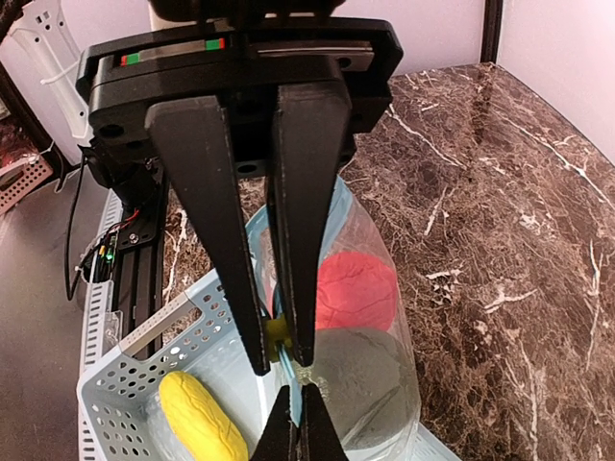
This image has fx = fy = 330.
deeper object, the spot at (229, 174) vs the spot at (367, 148): the spot at (367, 148)
d(the spot at (59, 367), the spot at (495, 217)): 59 centimetres
the spot at (232, 37) z-depth: 8 centimetres
camera-to-spot at (443, 68) distance: 58 centimetres
the spot at (367, 148) to the spot at (232, 37) dist: 41 centimetres
the spot at (199, 110) z-depth: 7 centimetres
the spot at (59, 367) camera distance: 33 centimetres
